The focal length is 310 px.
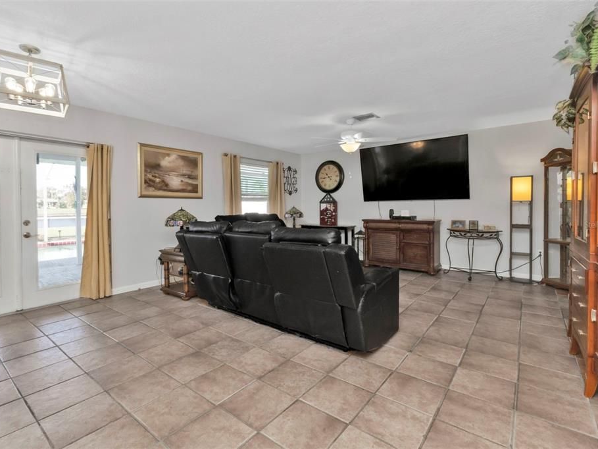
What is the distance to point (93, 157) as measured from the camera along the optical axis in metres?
4.04

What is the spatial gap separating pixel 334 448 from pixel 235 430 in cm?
54

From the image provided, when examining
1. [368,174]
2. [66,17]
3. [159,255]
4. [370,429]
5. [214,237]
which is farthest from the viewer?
[368,174]

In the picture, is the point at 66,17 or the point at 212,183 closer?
the point at 66,17

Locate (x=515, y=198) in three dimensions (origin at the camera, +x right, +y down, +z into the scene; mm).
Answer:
(3406, -412, 5024)

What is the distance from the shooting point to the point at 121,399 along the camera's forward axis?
6.37ft

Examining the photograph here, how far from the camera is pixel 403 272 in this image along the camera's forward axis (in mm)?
5798

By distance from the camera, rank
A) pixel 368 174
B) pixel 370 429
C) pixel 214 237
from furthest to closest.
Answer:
pixel 368 174 > pixel 214 237 > pixel 370 429

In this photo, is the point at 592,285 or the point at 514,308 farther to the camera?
the point at 514,308

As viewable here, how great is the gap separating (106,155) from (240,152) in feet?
8.57

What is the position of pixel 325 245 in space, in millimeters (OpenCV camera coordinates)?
(203, 164, 2380)

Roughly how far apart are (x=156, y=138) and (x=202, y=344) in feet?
11.5

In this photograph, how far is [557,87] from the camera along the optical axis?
3.66m

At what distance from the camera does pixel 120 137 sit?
14.4 ft

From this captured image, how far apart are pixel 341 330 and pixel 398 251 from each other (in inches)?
144

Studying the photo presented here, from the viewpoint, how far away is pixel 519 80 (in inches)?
135

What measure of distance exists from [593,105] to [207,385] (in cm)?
303

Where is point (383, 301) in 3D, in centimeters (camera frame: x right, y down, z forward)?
(74, 67, 272)

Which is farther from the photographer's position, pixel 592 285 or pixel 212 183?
pixel 212 183

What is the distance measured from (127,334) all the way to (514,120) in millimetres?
6091

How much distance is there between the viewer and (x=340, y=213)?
24.1 ft

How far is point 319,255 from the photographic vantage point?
2.35 meters

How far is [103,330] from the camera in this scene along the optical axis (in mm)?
3035
